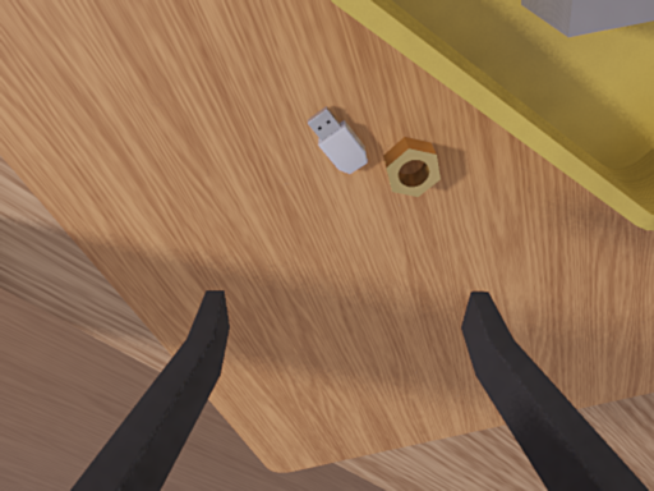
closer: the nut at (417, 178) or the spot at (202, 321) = the spot at (202, 321)
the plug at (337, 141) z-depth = 0.25 metres
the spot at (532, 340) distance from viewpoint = 0.36 metres
